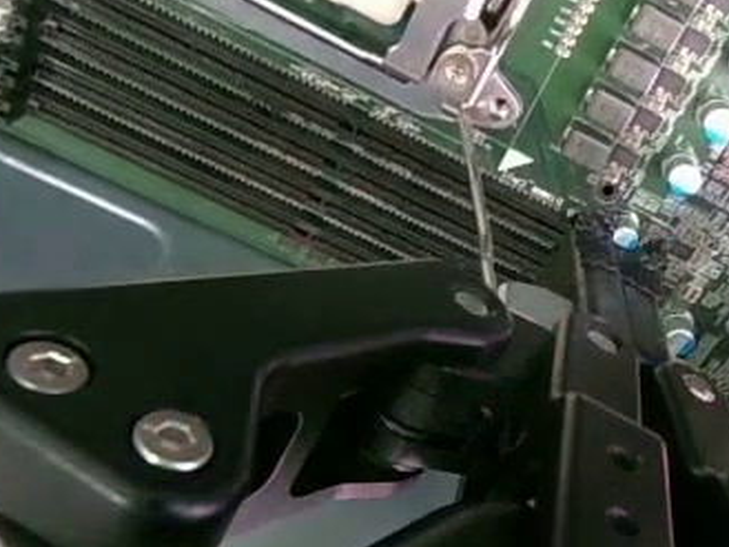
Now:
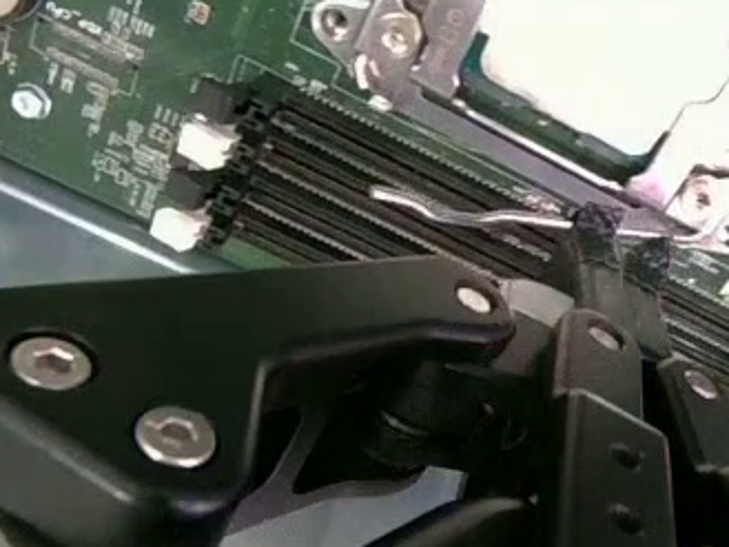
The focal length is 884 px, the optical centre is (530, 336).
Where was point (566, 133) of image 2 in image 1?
[328, 8]
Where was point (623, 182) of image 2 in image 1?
[383, 54]
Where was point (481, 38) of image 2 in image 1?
out of view
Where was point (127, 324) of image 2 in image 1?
on the gripper
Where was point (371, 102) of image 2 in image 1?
out of view
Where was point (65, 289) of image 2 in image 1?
on the gripper
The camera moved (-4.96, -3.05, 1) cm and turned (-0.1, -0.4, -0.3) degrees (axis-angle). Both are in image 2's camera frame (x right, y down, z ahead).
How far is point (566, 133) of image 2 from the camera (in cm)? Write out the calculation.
In image 1: (328, 8)
Lens distortion: small
With the camera's turn undone = (328, 8) rotated by (0.1, 0.4, 0.3) degrees = (336, 6)
Disparity in x = 336 − 566 = -230 px
Pixels from centre = 336 − 530 = -194 px
Depth = (focal length × move right − pixels from centre × move ahead) ÷ disparity = (884 × (-4.96) − (-194) × 1) ÷ (-230) = (-4384.64 − (-194)) ÷ (-230) = -4190.64 ÷ (-230) = 18.2 cm
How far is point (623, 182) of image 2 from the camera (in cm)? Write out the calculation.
In image 1: (383, 54)
Lens distortion: small
With the camera's turn undone = (383, 54) rotated by (0.1, 0.4, 0.3) degrees = (391, 52)
Disparity in x = 391 − 623 = -232 px
Pixels from centre = 391 − 530 = -139 px
Depth = (focal length × move right − pixels from centre × move ahead) ÷ disparity = (884 × (-4.96) − (-139) × 1) ÷ (-232) = (-4384.64 − (-139)) ÷ (-232) = -4245.64 ÷ (-232) = 18.3 cm
